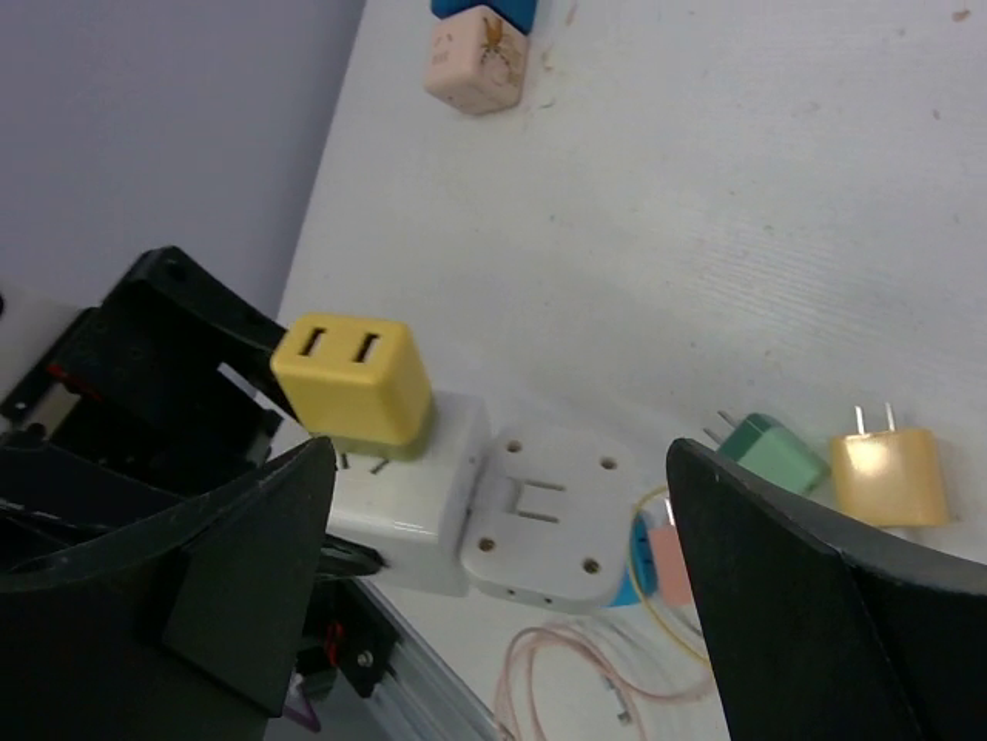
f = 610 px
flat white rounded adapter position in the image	x=532, y=533
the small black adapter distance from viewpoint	Not found.
